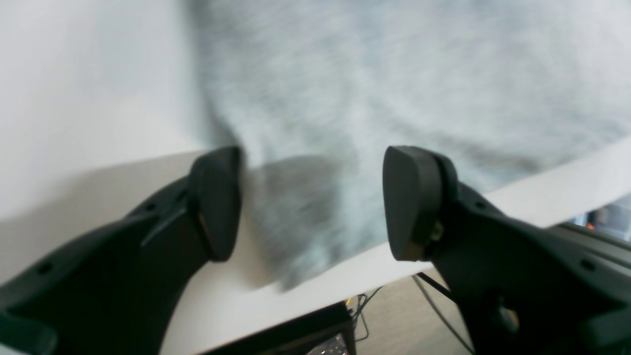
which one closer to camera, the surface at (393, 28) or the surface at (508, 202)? surface at (393, 28)
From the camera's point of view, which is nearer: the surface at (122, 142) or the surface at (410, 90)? surface at (122, 142)
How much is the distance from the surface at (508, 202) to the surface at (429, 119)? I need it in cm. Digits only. 8
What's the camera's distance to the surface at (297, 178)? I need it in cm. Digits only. 13
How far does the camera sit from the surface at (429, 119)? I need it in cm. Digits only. 15
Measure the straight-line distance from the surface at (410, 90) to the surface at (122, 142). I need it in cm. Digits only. 14
